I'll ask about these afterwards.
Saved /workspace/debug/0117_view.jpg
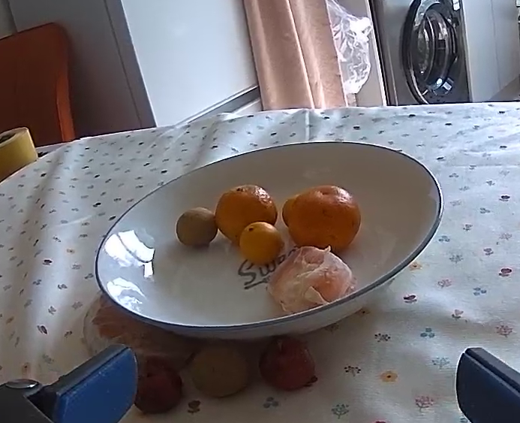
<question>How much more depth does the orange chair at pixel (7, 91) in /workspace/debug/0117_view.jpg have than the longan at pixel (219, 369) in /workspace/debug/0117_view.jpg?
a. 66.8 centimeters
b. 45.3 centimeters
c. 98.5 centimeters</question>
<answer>c.</answer>
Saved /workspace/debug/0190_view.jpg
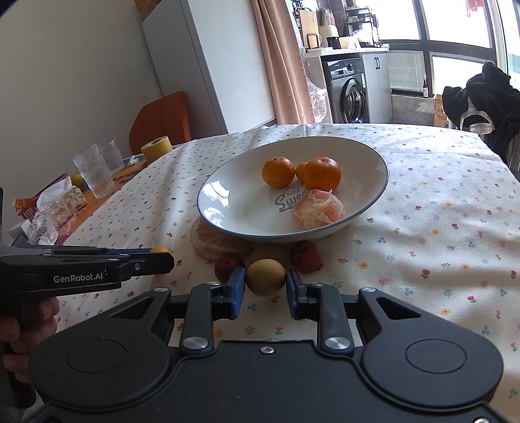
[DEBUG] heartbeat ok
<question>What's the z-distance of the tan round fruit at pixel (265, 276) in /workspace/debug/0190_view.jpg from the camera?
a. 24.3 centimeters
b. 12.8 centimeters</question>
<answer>b.</answer>
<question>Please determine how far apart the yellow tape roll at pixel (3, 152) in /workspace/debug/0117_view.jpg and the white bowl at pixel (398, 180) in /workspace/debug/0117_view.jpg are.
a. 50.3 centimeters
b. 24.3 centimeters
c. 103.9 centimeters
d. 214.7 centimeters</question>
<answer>a.</answer>
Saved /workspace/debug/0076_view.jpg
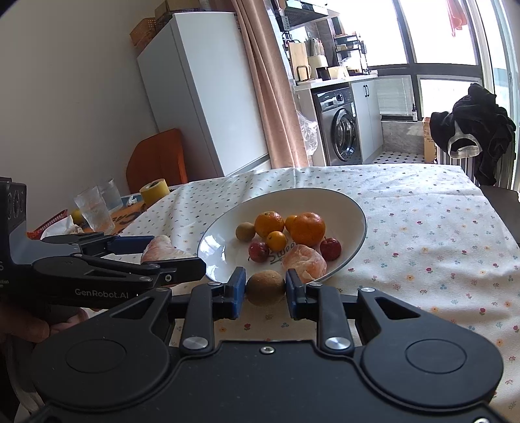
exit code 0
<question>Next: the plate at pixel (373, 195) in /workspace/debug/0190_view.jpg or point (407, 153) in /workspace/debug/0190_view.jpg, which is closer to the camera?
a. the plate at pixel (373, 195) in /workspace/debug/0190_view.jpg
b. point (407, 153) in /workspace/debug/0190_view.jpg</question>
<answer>a.</answer>
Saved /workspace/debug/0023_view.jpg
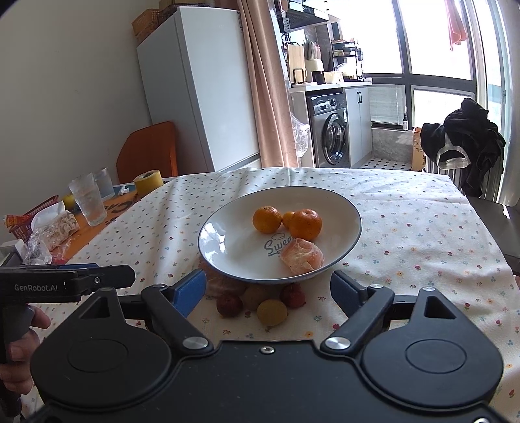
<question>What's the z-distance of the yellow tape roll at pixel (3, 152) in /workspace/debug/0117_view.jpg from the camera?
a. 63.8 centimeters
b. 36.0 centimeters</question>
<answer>a.</answer>
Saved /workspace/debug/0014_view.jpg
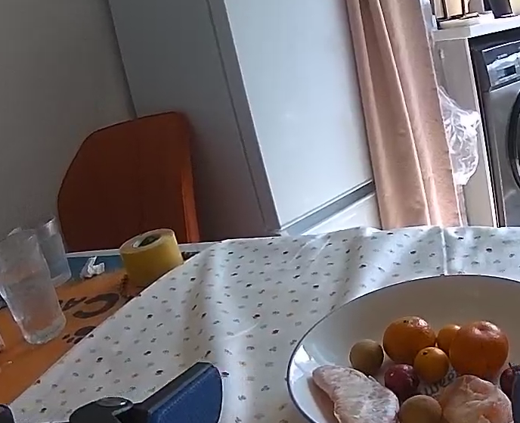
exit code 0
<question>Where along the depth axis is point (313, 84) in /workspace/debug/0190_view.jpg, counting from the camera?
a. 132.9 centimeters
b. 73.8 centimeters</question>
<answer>a.</answer>
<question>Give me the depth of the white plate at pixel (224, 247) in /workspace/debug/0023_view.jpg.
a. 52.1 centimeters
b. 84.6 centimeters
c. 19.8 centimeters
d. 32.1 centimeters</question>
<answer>d.</answer>
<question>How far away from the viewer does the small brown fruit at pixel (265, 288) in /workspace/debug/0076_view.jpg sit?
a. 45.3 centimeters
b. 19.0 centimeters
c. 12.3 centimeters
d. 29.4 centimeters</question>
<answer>c.</answer>
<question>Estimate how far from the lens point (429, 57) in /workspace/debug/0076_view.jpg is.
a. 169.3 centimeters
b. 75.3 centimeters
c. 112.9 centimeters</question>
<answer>a.</answer>
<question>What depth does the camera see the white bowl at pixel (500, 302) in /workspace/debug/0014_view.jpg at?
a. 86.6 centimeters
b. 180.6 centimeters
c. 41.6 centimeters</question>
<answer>c.</answer>
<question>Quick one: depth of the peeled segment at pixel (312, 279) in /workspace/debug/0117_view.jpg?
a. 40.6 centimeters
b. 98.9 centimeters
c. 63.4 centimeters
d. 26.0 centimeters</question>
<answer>d.</answer>
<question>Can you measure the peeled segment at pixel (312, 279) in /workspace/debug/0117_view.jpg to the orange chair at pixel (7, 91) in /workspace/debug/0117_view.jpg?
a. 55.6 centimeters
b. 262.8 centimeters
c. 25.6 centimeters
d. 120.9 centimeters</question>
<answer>d.</answer>
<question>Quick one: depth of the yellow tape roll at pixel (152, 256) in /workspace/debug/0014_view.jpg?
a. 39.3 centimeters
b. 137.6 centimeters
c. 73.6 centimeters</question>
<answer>c.</answer>
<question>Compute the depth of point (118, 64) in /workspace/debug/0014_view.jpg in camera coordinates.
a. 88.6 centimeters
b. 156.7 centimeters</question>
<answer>b.</answer>
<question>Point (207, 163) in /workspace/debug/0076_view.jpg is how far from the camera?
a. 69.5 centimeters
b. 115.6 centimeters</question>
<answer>b.</answer>
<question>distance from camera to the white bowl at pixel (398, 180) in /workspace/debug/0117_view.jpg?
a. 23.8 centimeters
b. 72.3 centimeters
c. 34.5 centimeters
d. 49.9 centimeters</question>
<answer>c.</answer>
